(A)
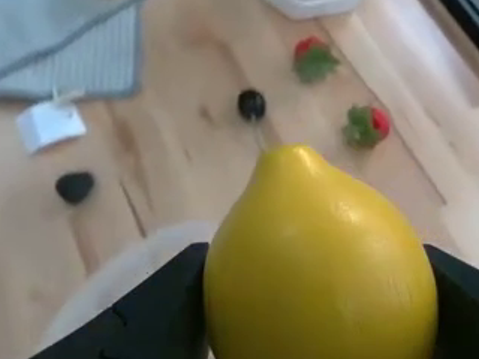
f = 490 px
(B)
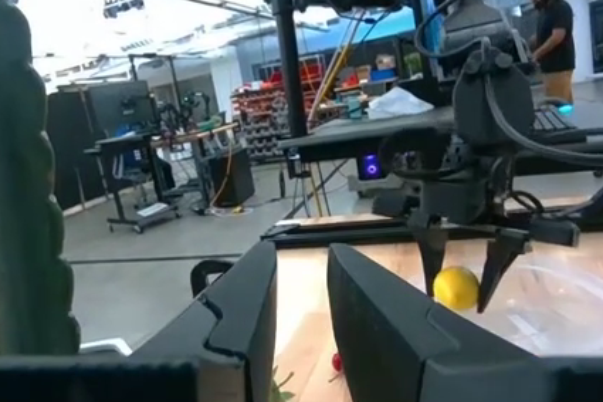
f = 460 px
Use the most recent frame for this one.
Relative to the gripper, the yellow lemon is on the right.
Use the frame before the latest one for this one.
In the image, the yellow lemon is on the right.
